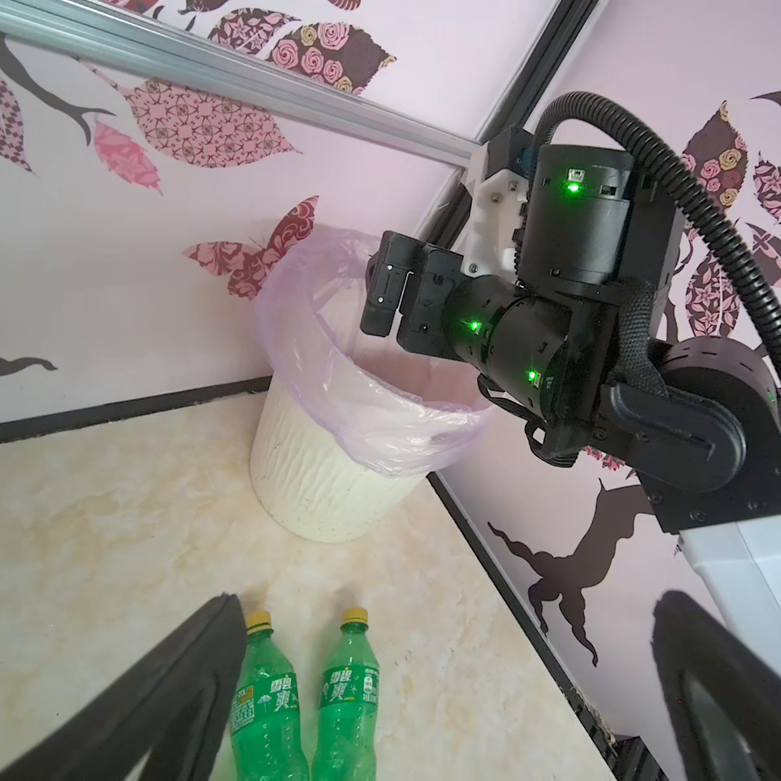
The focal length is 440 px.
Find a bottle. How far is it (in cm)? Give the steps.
Position in the image: (340, 741)
Edges: (322, 693), (378, 695)
Size in pixels = √((378 − 322)² + (695 − 693)²) = 56 px
True size ≈ 5.6 cm
Depth = focal length × true size ÷ size in pixels = 440 × 5.6 ÷ 56 = 44.0 cm
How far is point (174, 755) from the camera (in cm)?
7.7
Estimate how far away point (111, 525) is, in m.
0.48
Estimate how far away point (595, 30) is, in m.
0.55
